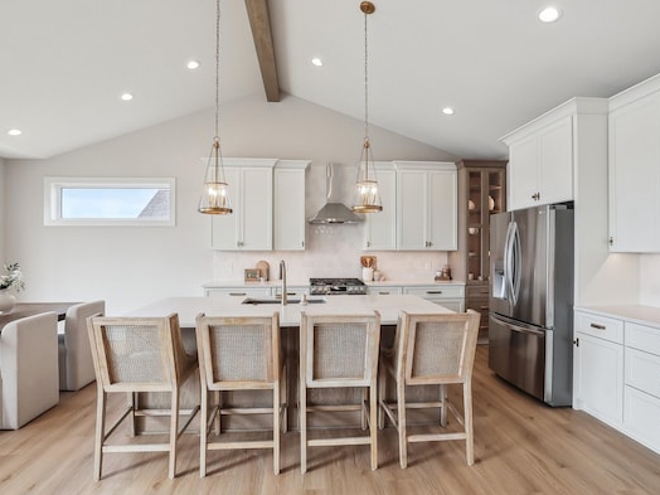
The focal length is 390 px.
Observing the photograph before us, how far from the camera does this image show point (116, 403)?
3.38m

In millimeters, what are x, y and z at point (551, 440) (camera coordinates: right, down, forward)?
(1523, 1331, 2721)

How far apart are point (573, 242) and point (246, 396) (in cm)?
285

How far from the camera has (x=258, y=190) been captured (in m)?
5.03

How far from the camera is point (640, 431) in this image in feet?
8.73

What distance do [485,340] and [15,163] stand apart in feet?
22.2

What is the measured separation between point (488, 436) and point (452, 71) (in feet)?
10.2

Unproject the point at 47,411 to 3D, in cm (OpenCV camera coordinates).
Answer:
(-231, 134, 315)

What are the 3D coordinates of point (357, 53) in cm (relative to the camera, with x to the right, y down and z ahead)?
(26, -189, 388)

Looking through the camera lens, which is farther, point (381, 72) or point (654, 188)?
point (381, 72)

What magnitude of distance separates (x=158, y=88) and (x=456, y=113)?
3398 millimetres

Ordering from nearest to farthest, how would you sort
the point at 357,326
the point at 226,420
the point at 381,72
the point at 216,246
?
1. the point at 357,326
2. the point at 226,420
3. the point at 381,72
4. the point at 216,246

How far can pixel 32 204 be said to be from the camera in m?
5.25

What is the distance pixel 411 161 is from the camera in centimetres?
530

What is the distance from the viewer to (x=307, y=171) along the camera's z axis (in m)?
5.43

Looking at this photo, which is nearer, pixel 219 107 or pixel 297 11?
pixel 297 11

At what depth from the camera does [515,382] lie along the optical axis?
11.9 feet

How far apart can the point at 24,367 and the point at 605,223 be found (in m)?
4.63

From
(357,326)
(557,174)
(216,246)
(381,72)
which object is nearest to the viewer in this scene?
(357,326)

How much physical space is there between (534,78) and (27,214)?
6198 mm

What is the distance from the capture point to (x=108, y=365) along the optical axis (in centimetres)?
221

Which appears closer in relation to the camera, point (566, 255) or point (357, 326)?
point (357, 326)

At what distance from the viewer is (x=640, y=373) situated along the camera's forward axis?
2.66 metres
